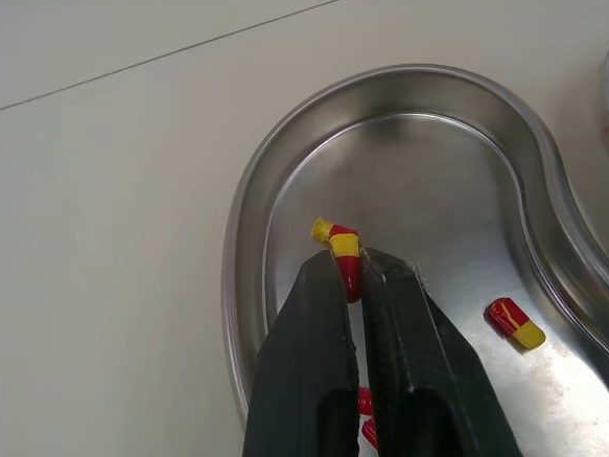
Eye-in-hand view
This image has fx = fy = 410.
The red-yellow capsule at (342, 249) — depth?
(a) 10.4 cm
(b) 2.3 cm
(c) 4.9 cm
(a) 10.4 cm
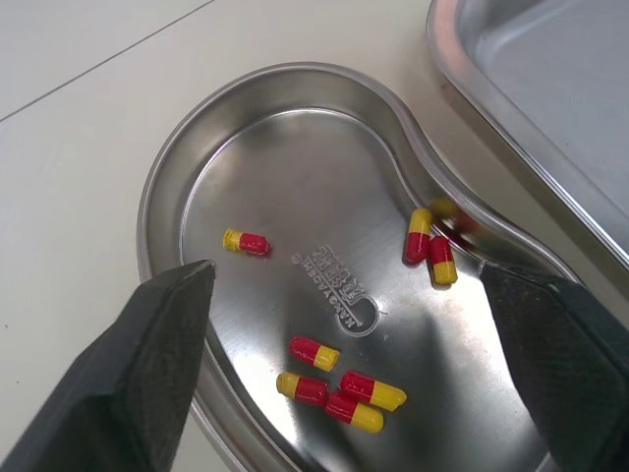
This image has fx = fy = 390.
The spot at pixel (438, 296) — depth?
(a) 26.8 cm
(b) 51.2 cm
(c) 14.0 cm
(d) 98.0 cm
(c) 14.0 cm
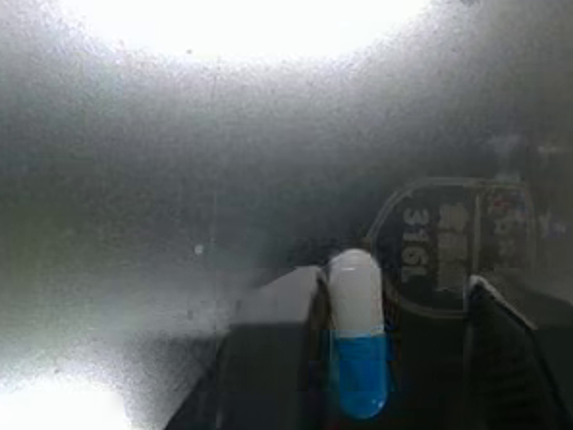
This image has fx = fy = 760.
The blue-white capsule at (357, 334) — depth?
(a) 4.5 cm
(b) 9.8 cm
(b) 9.8 cm
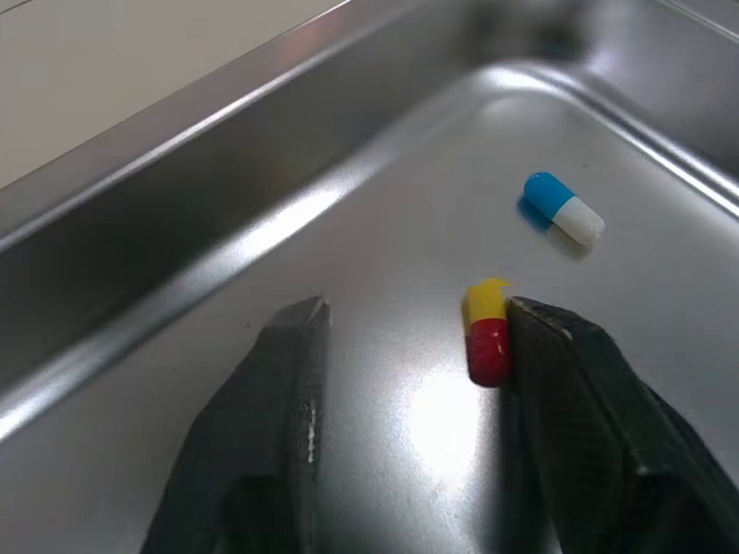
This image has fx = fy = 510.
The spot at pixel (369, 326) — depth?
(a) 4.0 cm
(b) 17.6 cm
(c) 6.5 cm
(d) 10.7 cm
(d) 10.7 cm
